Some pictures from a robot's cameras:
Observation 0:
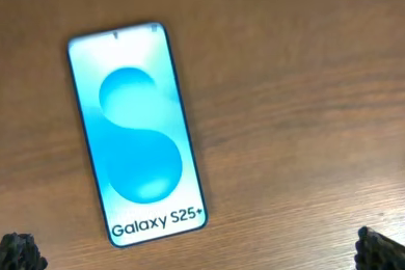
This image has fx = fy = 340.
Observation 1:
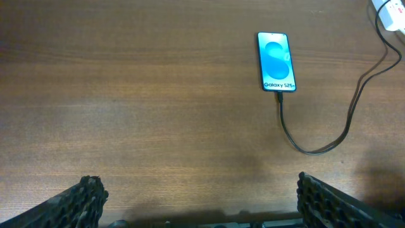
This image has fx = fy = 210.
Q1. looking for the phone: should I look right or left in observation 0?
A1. left

